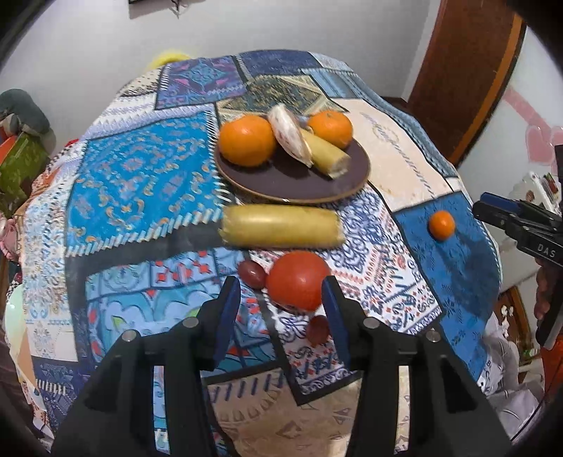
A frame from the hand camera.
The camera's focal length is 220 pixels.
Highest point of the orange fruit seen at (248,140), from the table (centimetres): 6
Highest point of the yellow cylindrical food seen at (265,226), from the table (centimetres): 3
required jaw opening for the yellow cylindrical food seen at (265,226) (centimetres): 4
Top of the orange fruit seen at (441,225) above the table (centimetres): 2
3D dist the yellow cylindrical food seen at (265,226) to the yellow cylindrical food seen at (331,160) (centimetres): 11
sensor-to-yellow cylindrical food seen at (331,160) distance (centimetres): 22
